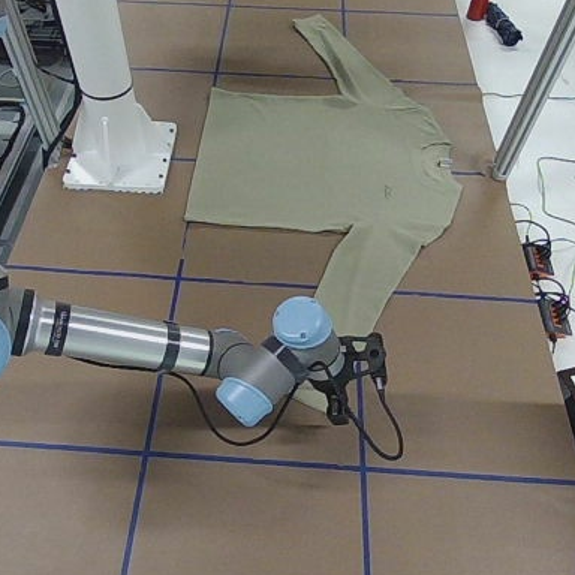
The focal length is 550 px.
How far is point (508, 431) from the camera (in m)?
1.050
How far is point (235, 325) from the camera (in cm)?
118.3
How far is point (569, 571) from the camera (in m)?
0.910
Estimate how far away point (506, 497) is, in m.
0.980
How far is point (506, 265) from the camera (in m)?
1.277
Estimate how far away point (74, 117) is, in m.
1.372
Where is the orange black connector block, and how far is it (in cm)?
(539, 261), 137.5 cm
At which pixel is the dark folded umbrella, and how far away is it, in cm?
(508, 33), 196.8 cm
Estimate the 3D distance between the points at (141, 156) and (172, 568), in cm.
99.5
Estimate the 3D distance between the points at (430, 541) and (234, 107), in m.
1.237
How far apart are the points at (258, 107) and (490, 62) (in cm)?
92.1
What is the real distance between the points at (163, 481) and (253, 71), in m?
1.278
